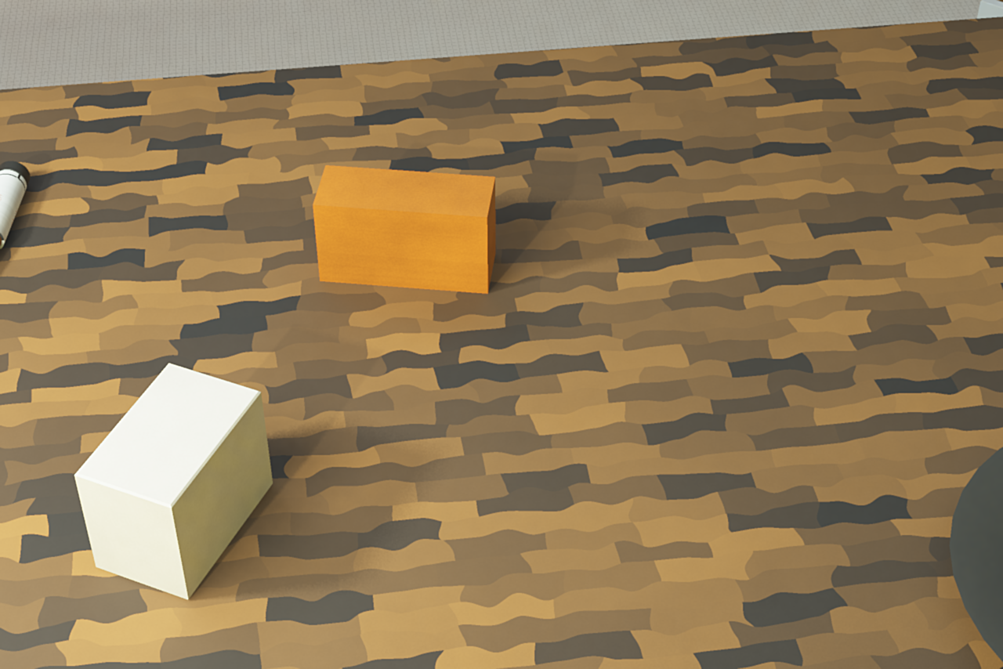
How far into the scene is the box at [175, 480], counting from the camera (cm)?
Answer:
~67.7 cm
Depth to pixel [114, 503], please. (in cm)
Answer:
~68.1 cm
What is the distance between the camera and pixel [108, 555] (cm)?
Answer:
~70.6 cm
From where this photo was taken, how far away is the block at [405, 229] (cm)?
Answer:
~82.2 cm
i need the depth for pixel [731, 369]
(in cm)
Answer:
~80.2 cm
